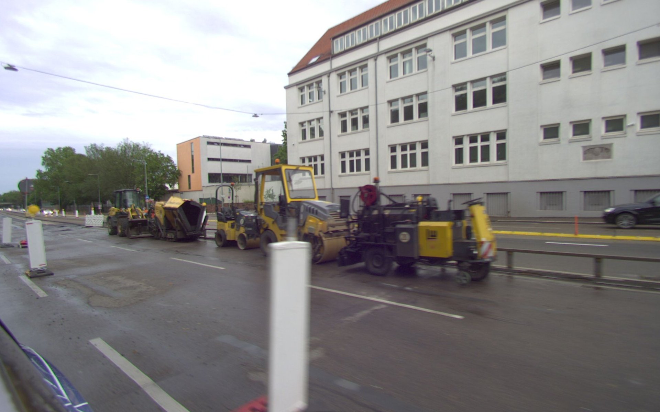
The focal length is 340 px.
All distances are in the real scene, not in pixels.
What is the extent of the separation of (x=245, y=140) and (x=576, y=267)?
7033cm

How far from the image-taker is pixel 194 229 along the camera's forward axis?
15.3 metres

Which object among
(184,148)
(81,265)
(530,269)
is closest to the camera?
(530,269)

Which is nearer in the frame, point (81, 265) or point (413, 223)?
point (413, 223)

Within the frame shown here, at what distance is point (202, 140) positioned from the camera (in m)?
66.4

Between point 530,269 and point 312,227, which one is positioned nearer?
point 530,269

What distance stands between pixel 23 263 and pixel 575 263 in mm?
14341

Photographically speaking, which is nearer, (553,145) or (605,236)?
(605,236)

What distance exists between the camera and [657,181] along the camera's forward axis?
18.2 metres

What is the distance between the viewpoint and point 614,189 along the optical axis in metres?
19.3

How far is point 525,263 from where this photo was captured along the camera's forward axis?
8089mm

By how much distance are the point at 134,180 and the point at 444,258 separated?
286 ft

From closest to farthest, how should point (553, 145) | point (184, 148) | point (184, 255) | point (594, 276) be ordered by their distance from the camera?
1. point (594, 276)
2. point (184, 255)
3. point (553, 145)
4. point (184, 148)

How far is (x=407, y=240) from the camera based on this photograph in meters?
6.76

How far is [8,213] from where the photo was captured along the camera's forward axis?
1532 centimetres

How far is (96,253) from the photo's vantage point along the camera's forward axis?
11.8 metres

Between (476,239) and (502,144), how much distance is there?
21.7 m

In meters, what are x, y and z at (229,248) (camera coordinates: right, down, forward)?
(-3.53, 1.55, 12.61)

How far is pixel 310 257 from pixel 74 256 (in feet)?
26.6

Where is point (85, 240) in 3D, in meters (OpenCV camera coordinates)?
(-11.92, 1.74, 17.07)

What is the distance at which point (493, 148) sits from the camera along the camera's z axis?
78.1ft

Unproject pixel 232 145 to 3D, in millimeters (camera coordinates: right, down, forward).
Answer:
(-19086, -11886, 70728)

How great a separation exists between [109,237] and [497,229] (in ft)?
64.9
